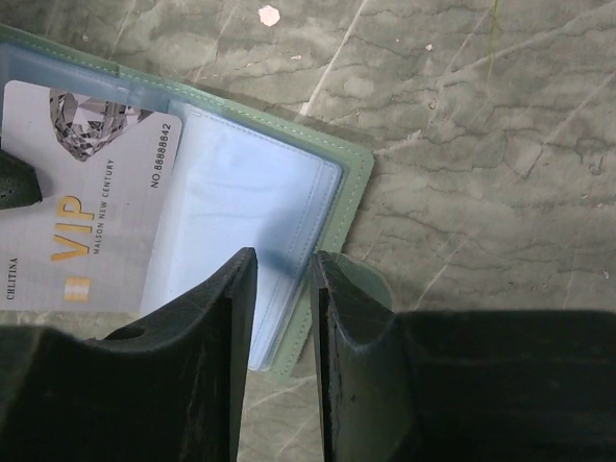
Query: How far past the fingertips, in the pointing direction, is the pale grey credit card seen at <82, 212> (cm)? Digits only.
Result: 1.1
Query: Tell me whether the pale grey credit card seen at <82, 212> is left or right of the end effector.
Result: left
